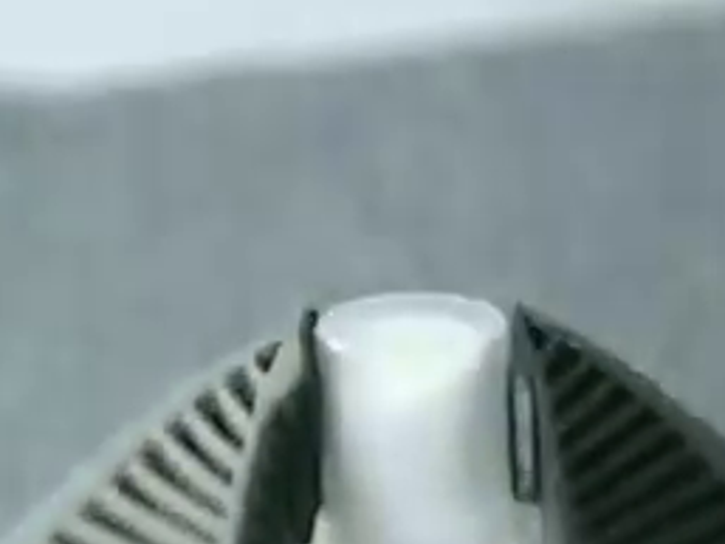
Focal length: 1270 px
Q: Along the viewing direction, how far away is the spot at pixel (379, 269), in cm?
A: 39.8
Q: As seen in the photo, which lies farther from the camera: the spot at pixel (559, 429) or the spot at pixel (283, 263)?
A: spot at pixel (283, 263)
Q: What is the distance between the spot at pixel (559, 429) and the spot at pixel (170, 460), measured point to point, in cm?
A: 3.2
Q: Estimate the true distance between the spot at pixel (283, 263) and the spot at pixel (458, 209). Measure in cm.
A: 5.8
